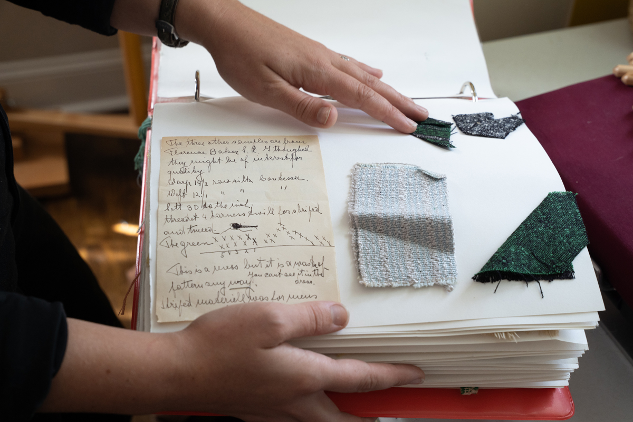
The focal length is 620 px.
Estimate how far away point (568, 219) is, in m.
0.40
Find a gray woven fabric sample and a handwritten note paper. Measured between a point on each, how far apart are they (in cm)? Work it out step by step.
Gray woven fabric sample: pixel (401, 226), depth ~ 39.9 cm
Handwritten note paper: pixel (241, 224), depth ~ 39.8 cm
Offset across the image ~ 10.2 cm
Depth offset = 39.9 - 39.8 = 0.1 cm
Straight-line distance = sqrt(offset across the image**2 + depth offset**2) = sqrt(10.2**2 + 0.1**2) = 10.2 cm
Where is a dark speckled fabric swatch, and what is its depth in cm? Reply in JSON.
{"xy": [540, 243], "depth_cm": 39.1}
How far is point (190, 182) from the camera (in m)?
0.42
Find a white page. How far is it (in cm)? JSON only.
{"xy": [472, 205], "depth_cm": 41.2}
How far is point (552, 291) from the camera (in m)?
0.38
